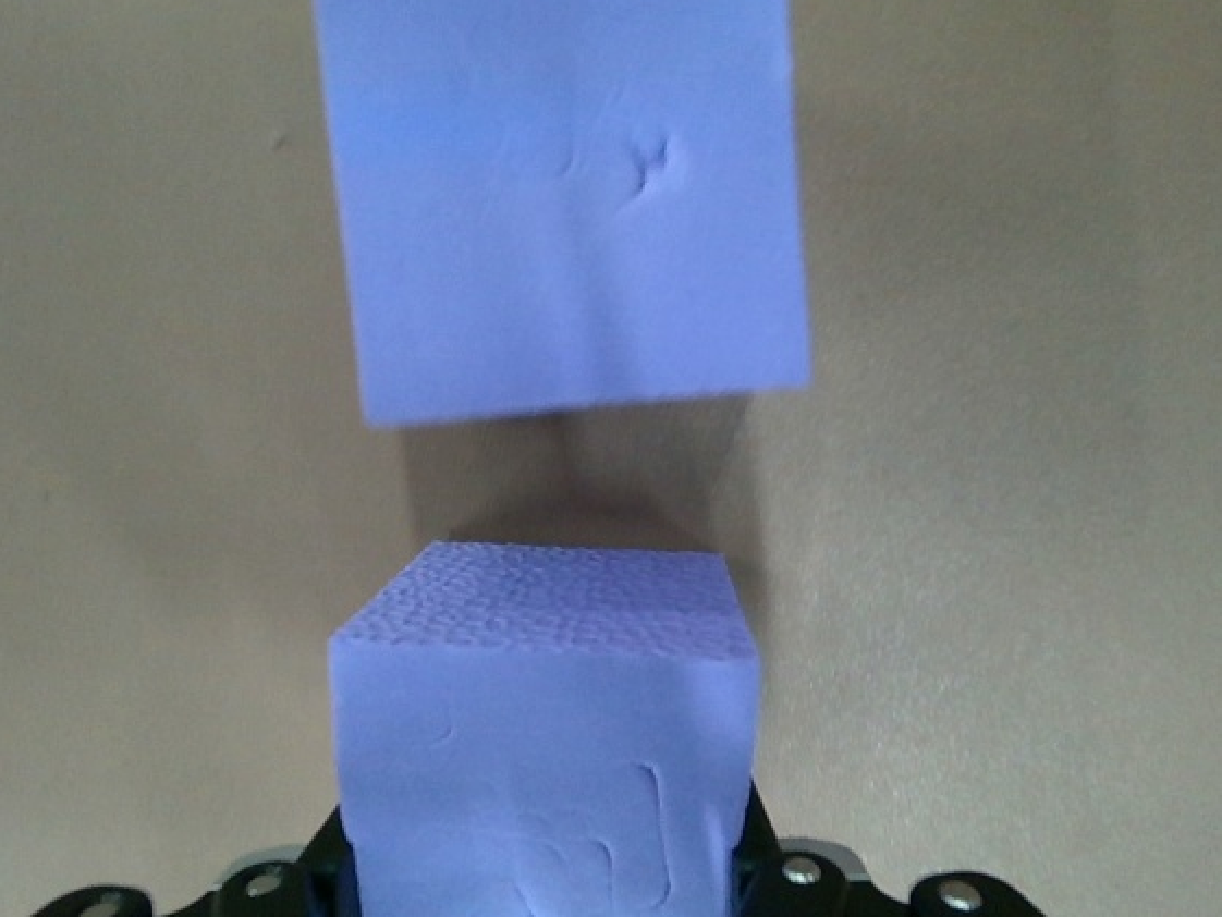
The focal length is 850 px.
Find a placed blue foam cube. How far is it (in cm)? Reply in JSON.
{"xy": [545, 704], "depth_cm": 11.1}
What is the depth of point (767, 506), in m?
0.172
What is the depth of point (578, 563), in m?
0.161
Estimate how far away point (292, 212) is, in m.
0.169
